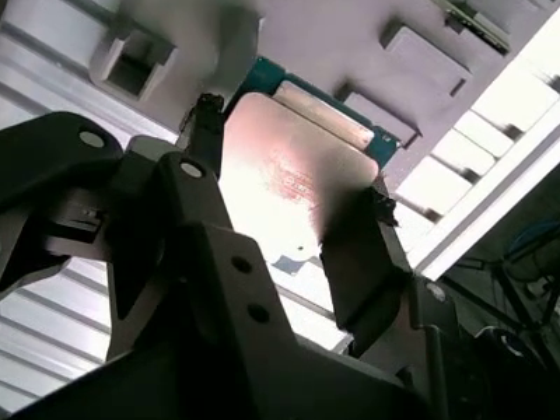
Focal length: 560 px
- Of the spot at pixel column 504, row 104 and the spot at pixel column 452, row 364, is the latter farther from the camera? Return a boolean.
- false
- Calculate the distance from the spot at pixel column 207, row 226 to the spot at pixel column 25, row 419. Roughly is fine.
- 4 centimeters
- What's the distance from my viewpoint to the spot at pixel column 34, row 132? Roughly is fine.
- 10 centimeters
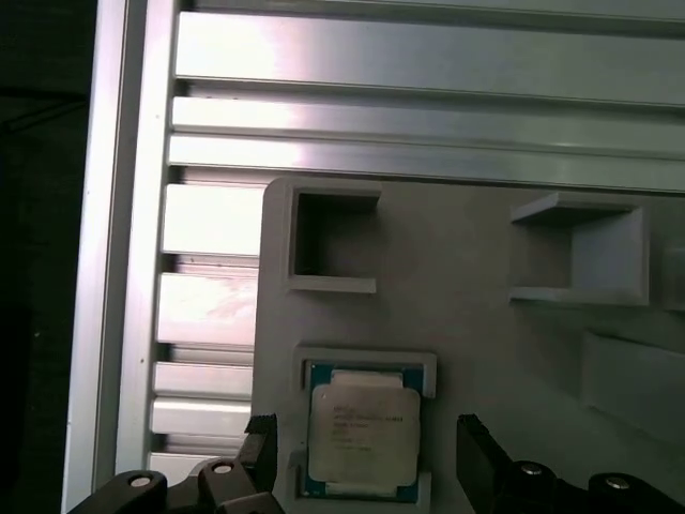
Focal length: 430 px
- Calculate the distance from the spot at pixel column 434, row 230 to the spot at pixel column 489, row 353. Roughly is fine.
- 6 centimeters
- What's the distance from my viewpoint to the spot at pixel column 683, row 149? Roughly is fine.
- 19 centimeters
